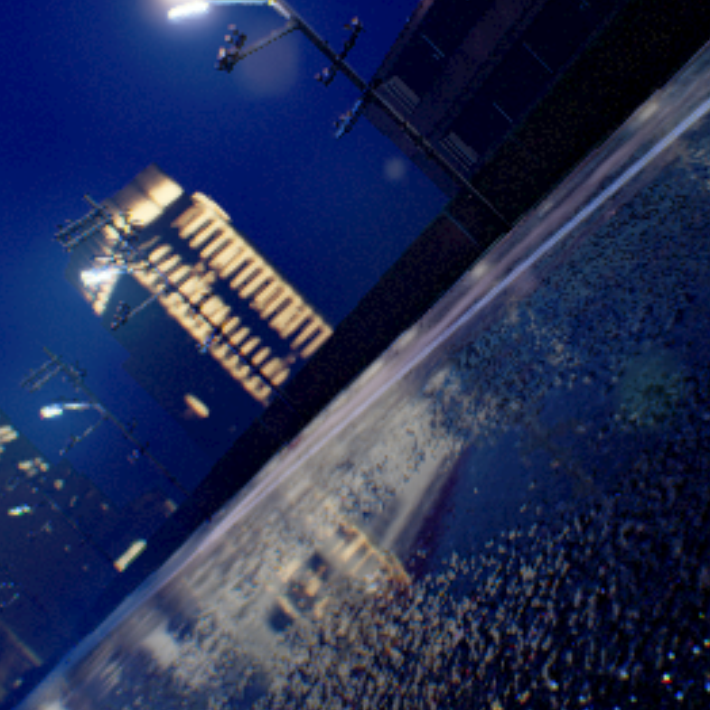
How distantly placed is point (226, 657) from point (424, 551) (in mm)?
1637

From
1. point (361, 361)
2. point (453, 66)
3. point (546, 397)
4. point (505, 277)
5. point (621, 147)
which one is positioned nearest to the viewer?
point (546, 397)

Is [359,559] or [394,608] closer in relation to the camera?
[394,608]

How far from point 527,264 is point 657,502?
559 cm

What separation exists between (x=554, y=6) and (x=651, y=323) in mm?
26157

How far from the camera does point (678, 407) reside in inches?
57.0

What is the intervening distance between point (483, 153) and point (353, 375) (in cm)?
1057

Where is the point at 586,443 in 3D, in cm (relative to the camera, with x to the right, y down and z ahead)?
(47, 17, 174)

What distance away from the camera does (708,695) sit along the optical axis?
2.71 feet

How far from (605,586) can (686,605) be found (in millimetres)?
215

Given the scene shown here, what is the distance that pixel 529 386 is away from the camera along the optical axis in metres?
2.70

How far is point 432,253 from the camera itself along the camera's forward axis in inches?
761

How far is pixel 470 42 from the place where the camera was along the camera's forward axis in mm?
27284

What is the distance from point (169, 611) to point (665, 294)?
25.6ft

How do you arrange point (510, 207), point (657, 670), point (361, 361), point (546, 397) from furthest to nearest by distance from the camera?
point (361, 361) → point (510, 207) → point (546, 397) → point (657, 670)

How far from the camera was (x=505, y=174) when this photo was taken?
1645cm

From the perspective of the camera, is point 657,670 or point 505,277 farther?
point 505,277

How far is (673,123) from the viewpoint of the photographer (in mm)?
5858

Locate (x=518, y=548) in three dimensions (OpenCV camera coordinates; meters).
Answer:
(0.30, 0.34, 1.60)

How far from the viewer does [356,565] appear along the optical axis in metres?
2.80

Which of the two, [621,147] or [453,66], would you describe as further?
[453,66]

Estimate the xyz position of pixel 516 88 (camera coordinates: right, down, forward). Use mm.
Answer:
(5560, -9142, 28116)

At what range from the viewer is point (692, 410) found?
1.39 m
